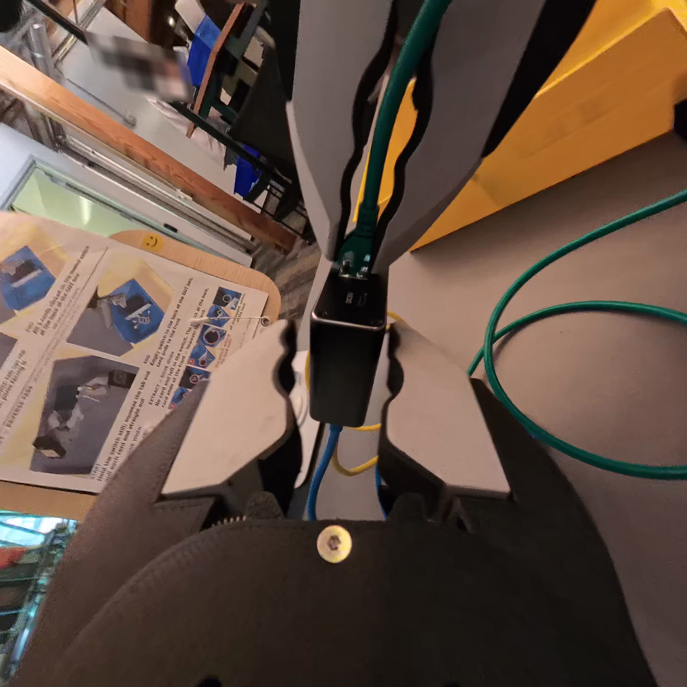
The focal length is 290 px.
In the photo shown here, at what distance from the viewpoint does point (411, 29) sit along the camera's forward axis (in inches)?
3.21

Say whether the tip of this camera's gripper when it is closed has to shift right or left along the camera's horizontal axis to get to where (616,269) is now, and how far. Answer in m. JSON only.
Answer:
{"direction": "right", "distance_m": 0.215}

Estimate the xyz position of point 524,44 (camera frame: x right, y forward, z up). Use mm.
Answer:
(52, 83, 86)

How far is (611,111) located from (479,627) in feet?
1.12

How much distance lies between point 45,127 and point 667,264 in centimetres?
488.0

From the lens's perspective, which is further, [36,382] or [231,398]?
[36,382]

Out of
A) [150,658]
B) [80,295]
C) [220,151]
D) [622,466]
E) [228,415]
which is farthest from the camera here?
[220,151]

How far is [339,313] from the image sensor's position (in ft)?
0.34

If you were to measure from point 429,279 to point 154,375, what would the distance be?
0.37m

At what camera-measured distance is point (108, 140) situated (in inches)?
88.71

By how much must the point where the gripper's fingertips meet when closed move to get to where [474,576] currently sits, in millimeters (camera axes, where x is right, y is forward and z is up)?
(21, -98, -46)

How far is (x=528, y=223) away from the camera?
30.1cm

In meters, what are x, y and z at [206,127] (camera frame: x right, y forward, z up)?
(-0.762, 1.604, 1.202)

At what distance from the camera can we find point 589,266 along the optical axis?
24.3 cm

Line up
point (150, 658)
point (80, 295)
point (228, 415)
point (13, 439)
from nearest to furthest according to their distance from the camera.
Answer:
point (150, 658), point (228, 415), point (13, 439), point (80, 295)

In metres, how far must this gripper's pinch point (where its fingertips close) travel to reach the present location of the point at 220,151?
2.99

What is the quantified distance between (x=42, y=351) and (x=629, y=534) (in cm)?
53.6

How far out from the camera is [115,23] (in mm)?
4042

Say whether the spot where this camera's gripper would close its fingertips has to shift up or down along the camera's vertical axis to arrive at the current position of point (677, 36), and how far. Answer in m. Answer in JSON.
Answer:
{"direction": "up", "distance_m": 0.180}

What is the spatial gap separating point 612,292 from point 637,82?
146 millimetres

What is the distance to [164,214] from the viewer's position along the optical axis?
361.2 centimetres

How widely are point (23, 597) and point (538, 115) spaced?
499.5 cm

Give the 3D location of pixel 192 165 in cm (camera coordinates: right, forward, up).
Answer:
(-227.1, 433.0, 266.9)

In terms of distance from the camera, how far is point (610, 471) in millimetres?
188

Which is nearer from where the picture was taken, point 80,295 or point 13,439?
point 13,439

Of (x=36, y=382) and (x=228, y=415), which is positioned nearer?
(x=228, y=415)

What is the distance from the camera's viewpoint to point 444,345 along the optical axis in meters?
0.32
